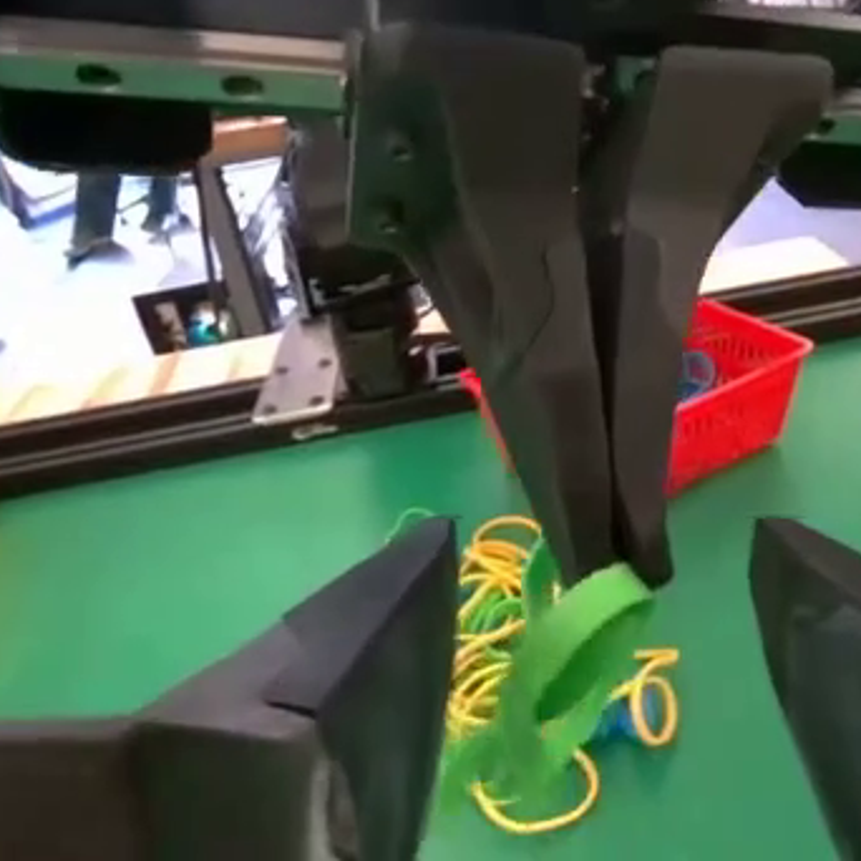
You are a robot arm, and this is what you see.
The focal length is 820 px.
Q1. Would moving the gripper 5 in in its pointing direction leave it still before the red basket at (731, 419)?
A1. yes

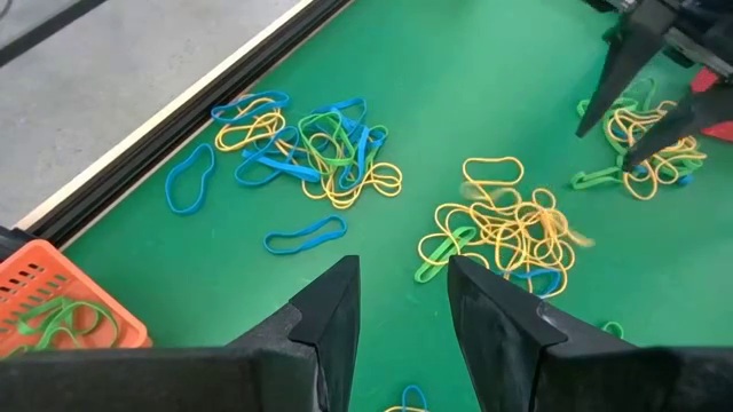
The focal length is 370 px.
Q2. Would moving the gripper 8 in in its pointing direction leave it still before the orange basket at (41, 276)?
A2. no

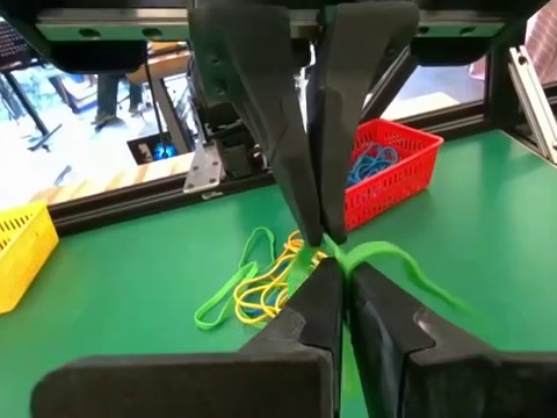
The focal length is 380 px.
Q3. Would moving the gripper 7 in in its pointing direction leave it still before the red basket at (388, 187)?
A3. yes

